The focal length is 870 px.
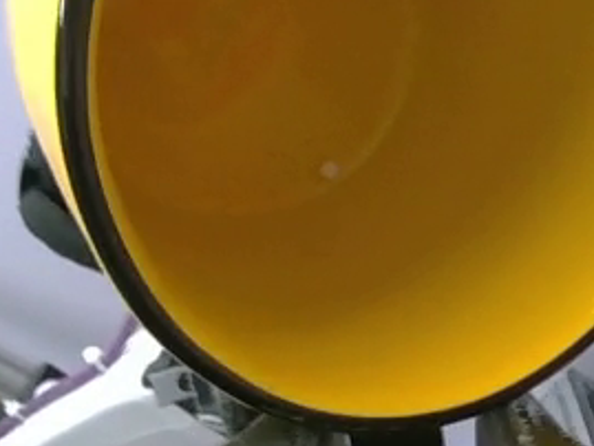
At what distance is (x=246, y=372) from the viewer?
0.108 metres

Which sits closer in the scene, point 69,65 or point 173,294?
point 69,65

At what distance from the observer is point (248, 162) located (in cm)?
16.5

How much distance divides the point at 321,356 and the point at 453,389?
20 millimetres

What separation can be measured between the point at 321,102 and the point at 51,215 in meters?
0.187

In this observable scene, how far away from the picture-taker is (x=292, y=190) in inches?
6.48

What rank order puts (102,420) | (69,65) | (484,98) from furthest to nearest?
(102,420), (484,98), (69,65)

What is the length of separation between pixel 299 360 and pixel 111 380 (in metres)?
0.339

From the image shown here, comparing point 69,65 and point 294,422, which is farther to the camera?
point 294,422

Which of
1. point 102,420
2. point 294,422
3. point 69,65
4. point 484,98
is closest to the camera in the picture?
point 69,65

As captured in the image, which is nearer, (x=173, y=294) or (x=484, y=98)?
(x=173, y=294)

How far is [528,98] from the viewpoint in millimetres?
142

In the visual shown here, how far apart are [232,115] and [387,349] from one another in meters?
0.061

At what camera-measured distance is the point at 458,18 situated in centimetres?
15.0

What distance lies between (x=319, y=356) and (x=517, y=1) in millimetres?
66

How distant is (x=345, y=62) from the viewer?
163 mm

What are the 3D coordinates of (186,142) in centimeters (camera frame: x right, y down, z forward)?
(-2.0, -1.4, 16.4)

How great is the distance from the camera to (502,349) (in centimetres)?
12.0

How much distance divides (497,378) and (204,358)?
1.58 inches

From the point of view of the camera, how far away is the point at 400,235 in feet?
0.486

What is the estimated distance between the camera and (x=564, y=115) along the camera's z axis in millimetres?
137

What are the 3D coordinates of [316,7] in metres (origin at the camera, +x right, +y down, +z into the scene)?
(0.004, -0.039, 0.160)

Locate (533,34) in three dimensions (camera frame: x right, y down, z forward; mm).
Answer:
(38, -31, 140)
